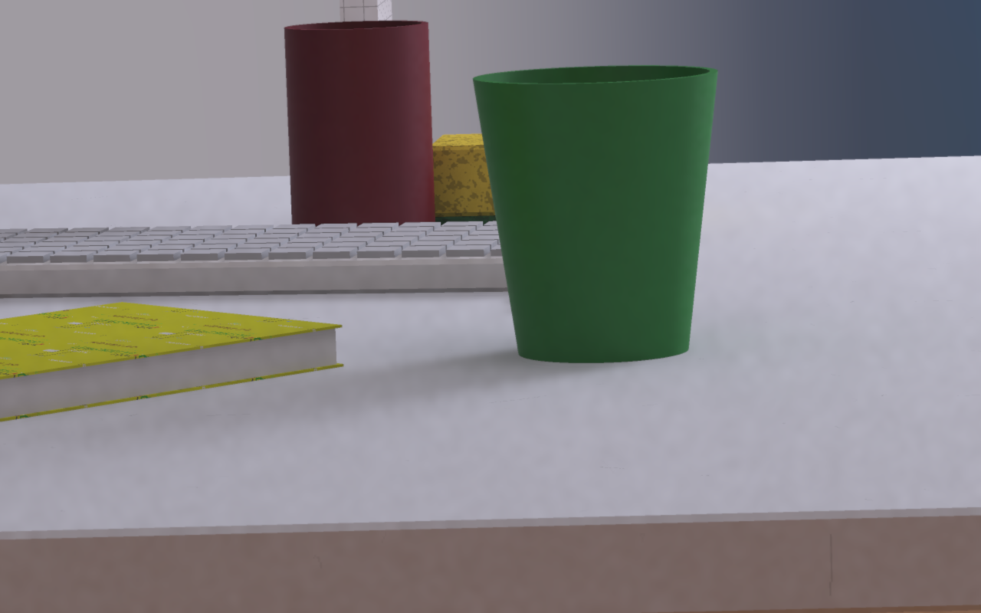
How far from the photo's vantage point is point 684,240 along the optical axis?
152.3 centimetres

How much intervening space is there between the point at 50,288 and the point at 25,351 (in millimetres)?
287

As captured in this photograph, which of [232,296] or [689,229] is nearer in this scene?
[689,229]

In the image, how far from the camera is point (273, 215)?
2.085 metres

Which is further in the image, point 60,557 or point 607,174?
point 607,174

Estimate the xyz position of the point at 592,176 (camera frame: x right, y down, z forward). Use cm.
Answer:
(3.7, -4.7, 150.2)

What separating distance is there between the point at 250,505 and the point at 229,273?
1.715 feet

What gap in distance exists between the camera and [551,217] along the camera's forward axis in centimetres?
151.0

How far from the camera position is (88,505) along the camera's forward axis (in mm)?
1251

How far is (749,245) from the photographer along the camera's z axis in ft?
6.175

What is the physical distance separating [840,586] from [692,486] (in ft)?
0.225

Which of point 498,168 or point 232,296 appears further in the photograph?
point 232,296

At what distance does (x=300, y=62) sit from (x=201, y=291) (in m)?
0.209

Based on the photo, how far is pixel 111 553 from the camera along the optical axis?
1.209 meters

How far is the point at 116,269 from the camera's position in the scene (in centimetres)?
176.6

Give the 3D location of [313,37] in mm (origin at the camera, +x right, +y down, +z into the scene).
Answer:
(-81, -124, 1930)

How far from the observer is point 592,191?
4.931ft
